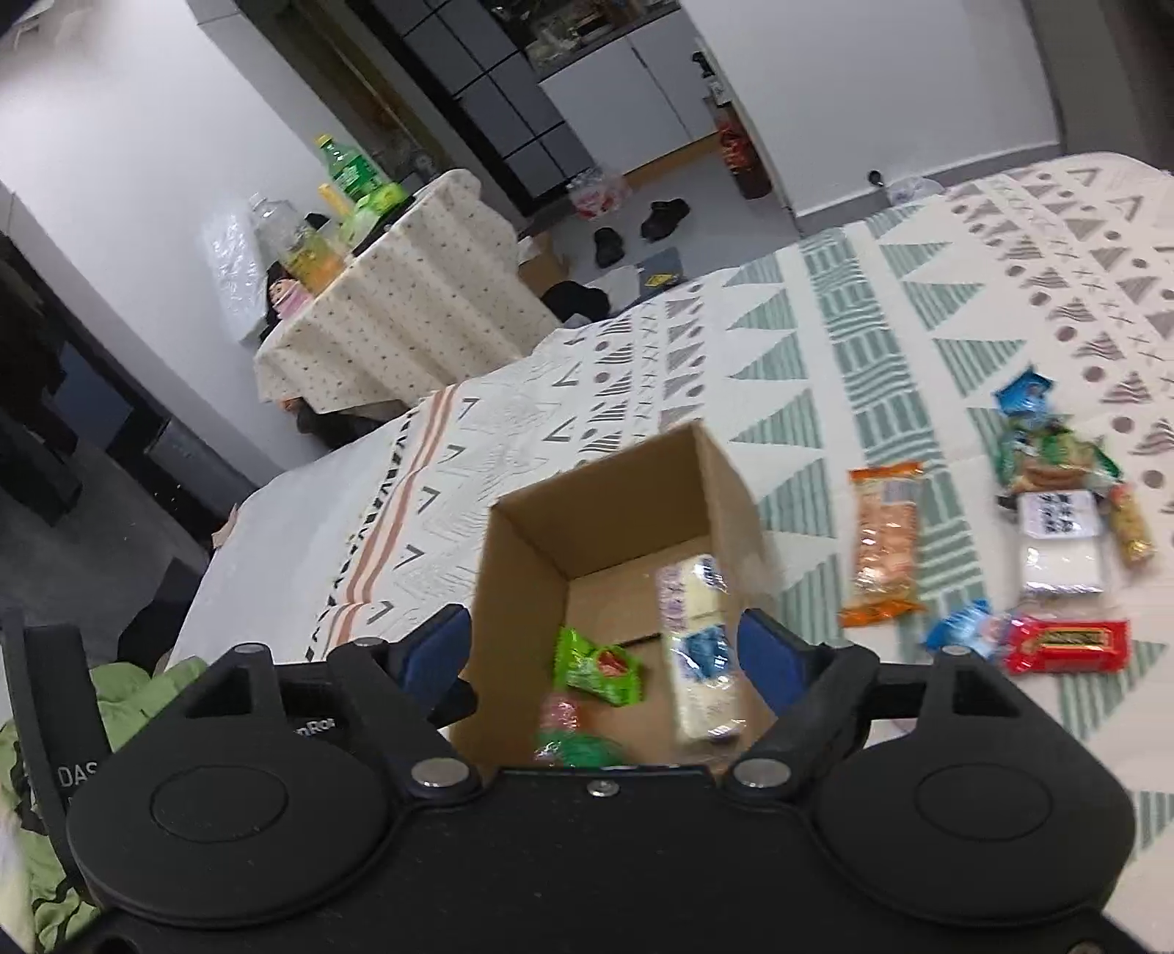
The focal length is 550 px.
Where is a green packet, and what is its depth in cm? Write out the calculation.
Position in the image: (605, 671)
Endpoints: (591, 692), (605, 645)
Size in pixels = √((605 − 591)² + (692 − 645)²) = 49 px
Actual size ≈ 3.1 cm
Distance = focal length × actual size ÷ size in pixels = 550 × 3.1 ÷ 49 = 34.8 cm
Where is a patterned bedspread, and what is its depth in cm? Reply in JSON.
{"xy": [862, 346], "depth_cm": 41.1}
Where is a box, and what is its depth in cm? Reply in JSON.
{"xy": [577, 548], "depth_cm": 39.0}
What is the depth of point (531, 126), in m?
2.70
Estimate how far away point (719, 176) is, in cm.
199.3
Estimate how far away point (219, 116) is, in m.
1.15
